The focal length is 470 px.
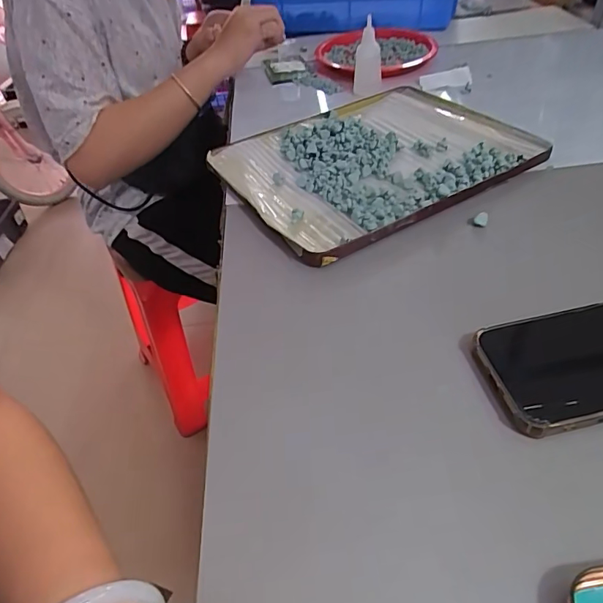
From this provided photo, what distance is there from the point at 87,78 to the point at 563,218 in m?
0.613

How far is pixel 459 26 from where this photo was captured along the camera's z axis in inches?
33.84

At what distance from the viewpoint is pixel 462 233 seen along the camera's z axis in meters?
0.422

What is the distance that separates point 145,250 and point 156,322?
230mm

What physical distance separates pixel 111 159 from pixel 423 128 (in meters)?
0.453

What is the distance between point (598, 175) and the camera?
1.563ft

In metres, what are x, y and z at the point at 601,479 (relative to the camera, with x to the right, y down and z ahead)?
(0.160, 0.095, 0.252)

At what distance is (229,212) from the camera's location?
47.4 centimetres

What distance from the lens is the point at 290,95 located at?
2.378 feet

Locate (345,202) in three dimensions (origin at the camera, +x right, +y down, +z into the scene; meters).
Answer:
(0.041, -0.092, 0.440)

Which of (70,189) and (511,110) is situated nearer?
(511,110)

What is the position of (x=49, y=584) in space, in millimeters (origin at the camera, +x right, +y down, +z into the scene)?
(-107, 120, 201)

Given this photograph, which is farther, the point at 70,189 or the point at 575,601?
the point at 70,189

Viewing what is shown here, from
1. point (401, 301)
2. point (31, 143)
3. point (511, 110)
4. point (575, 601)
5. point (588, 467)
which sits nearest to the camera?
point (575, 601)

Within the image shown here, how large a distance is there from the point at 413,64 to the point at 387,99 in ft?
0.446

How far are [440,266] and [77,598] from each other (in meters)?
0.334

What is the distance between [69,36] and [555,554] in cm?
73.8

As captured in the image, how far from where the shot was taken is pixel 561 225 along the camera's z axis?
45.6 cm

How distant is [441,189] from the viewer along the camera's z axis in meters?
0.430

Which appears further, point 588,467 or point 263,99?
point 263,99

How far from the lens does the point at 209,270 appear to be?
0.840 metres

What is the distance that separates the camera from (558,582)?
0.221 meters

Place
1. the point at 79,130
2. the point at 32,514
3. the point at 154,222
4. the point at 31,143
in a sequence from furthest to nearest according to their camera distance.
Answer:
1. the point at 31,143
2. the point at 154,222
3. the point at 79,130
4. the point at 32,514
